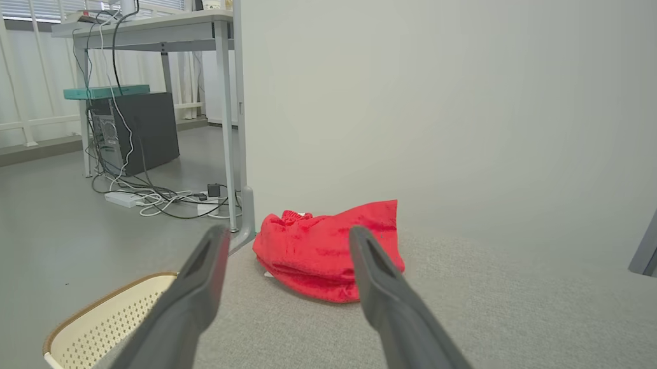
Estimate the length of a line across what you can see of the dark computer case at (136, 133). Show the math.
Real size ≈ 48.1 cm
Edge pixels: (95, 139), (175, 129)
Apparent size = √((175 - 95)² + (139 - 129)²) = 81 px
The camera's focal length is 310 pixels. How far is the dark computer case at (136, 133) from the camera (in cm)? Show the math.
Depth = focal length × real size / apparent size = 310 × 48.1 / 81 = 184.1 cm
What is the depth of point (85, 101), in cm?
167.1
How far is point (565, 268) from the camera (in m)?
0.392
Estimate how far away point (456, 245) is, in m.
0.447
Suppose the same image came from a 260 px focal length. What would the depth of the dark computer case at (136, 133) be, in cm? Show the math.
Depth = focal length × real size / apparent size = 260 × 48.1 / 81 = 154.4 cm
